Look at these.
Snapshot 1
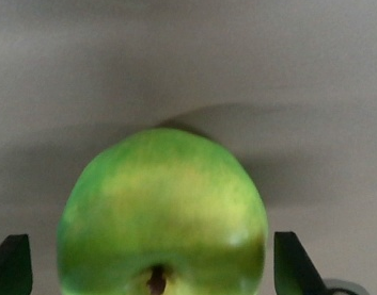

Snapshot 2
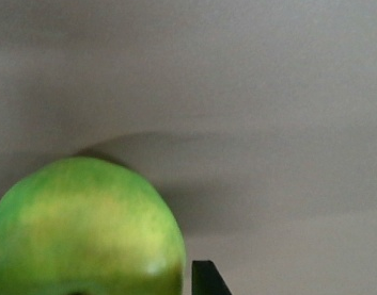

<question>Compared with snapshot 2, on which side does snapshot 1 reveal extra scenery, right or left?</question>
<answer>Left.</answer>
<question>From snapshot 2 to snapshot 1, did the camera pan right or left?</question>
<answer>Left.</answer>
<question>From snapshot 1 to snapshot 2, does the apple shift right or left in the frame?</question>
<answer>Left.</answer>
